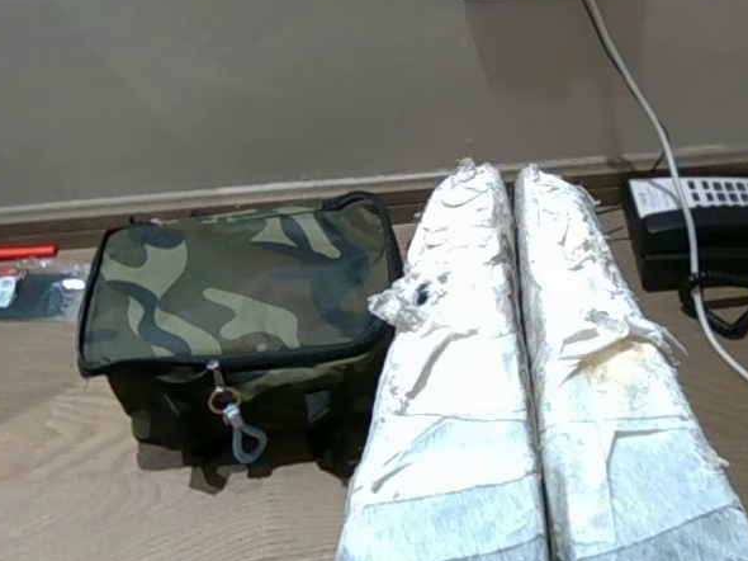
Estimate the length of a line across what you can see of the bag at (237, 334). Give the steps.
Real size ≈ 24.8 cm
Edge pixels: (229, 447), (247, 211)
Size in the image = √((247 - 229)² + (447 - 211)²) = 237 px
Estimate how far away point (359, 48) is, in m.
0.934
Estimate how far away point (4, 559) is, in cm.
80.5
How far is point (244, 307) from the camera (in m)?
0.791
